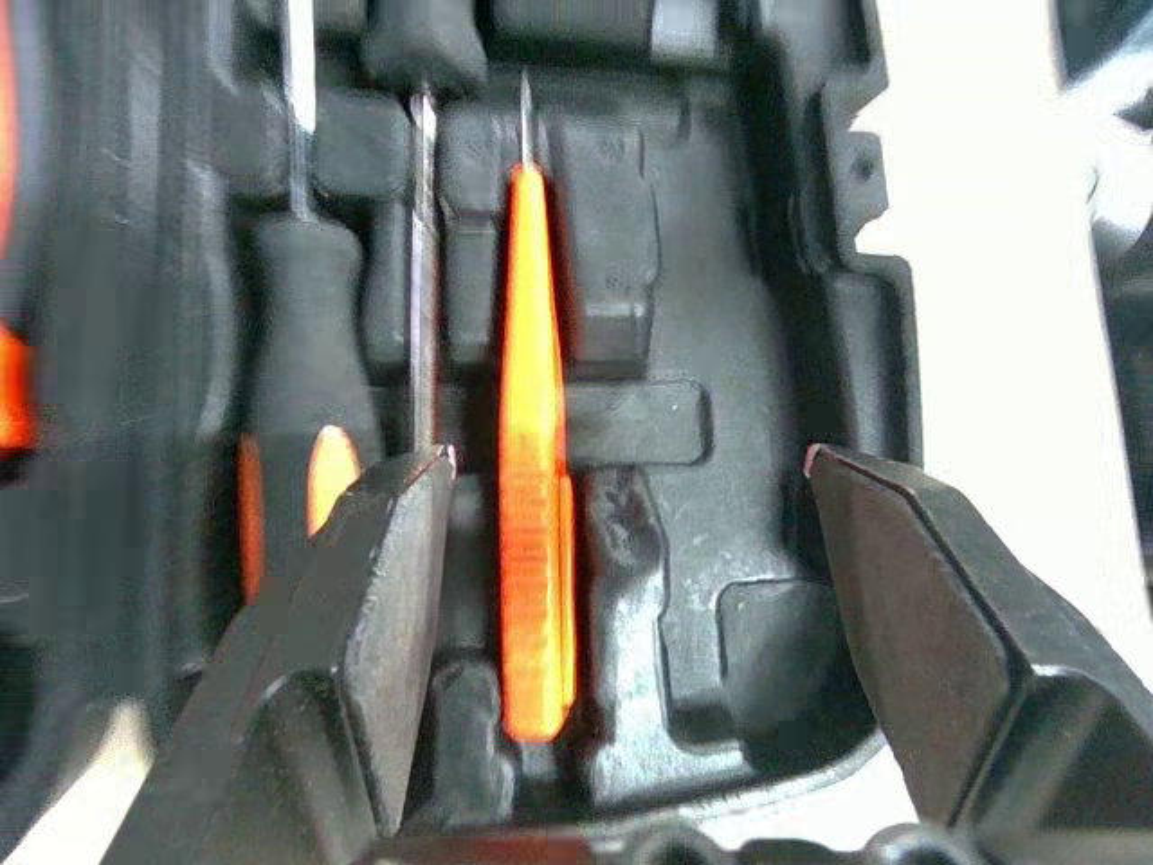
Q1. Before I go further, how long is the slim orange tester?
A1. 4.2 inches

